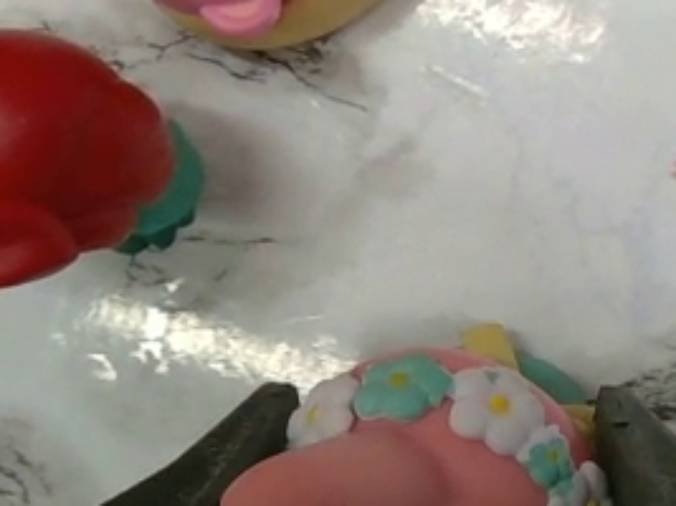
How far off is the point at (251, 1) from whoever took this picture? 14.6 cm.
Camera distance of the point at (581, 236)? 15.8 cm.
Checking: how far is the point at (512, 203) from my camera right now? 16.2 cm.
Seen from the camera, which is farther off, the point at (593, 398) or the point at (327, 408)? The point at (593, 398).
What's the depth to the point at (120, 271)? 18.4 cm.
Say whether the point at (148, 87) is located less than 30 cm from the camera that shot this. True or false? True.
